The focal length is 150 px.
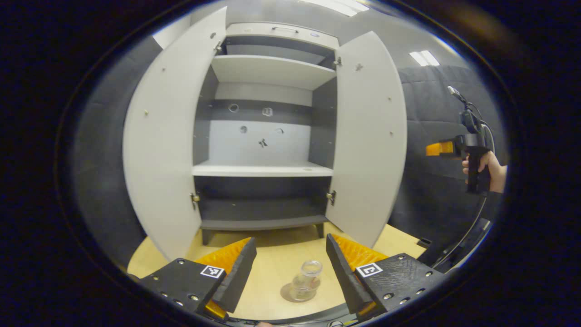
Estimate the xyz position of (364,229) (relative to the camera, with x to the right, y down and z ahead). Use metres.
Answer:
(0.211, 0.202, 0.336)

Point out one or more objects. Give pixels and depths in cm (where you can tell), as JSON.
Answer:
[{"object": "cabinet", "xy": [268, 136], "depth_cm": 66.9}, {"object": "round coaster", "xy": [295, 294]}, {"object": "worktop", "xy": [273, 264], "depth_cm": 39.0}, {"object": "shelves", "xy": [263, 170], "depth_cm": 45.6}]

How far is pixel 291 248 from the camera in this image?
480 mm

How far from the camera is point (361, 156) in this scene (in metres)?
0.367

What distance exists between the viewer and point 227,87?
554mm

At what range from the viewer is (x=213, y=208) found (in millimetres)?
519

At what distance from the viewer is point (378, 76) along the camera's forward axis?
26.0cm

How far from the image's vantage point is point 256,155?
2.198 ft

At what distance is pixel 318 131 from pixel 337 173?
0.864ft

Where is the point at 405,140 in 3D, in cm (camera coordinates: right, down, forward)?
(25.1, -6.3, 23.6)

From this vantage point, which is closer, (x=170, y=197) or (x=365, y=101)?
(x=170, y=197)

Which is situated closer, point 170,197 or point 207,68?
point 170,197

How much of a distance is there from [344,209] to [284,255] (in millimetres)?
291

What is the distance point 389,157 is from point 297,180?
513 millimetres

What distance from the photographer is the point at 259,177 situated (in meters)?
0.679

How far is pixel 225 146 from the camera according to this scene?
61.7 centimetres

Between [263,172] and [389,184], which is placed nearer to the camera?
[389,184]

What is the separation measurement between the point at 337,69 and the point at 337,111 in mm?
221
